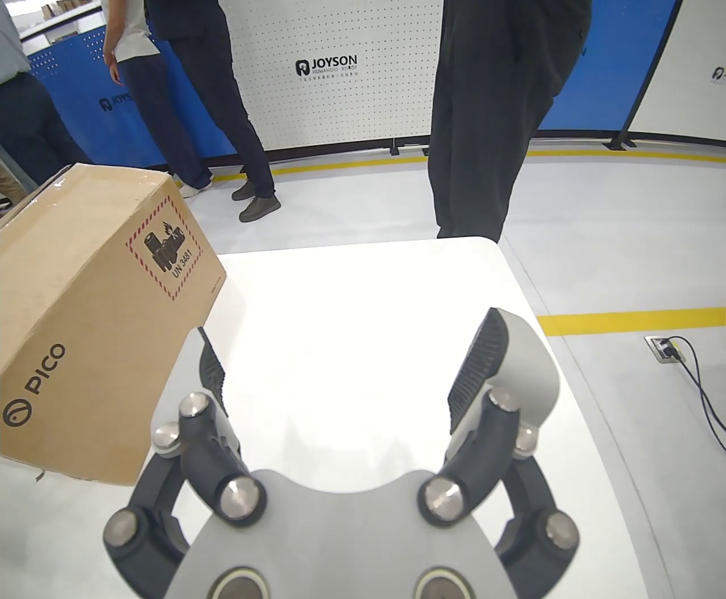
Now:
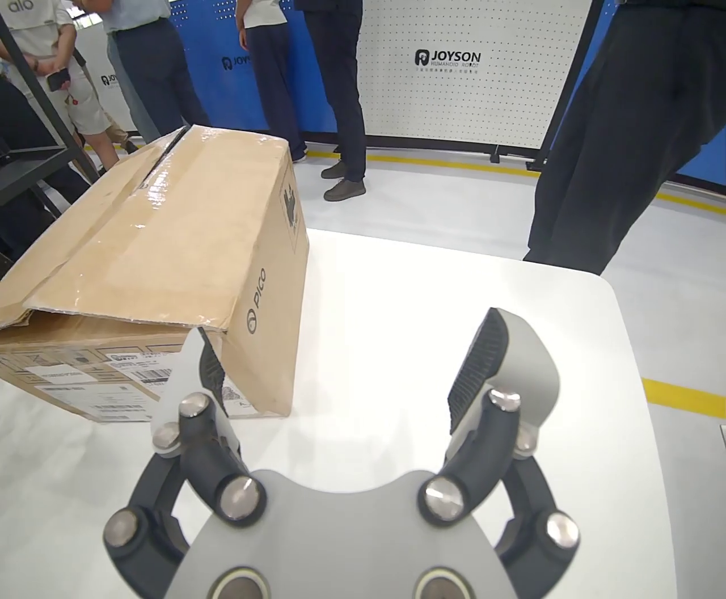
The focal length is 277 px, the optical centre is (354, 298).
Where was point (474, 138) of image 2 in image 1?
[371, 136]
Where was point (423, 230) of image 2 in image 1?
[345, 231]
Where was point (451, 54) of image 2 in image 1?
[329, 60]
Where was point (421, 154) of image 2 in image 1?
[326, 159]
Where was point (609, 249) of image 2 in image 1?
[500, 211]
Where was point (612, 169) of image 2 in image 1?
[481, 140]
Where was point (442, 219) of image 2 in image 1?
[360, 217]
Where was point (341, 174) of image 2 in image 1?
[251, 194]
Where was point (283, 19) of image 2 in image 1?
[156, 50]
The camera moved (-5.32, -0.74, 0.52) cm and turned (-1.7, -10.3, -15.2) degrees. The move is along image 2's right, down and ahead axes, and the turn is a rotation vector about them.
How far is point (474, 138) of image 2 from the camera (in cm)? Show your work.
Match in image 1: (371, 136)
Lens distortion: too large to triangulate
Estimated depth ≈ 193.4 cm
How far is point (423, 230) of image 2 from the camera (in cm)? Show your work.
Match in image 1: (345, 231)
Lens distortion: small
With the camera's turn undone = (345, 231) rotated by (1.7, 10.3, 15.2) degrees = (414, 228)
Shift in x = 414 - 423 = -9 px, too small to triangulate
Estimated depth ≈ 153.1 cm
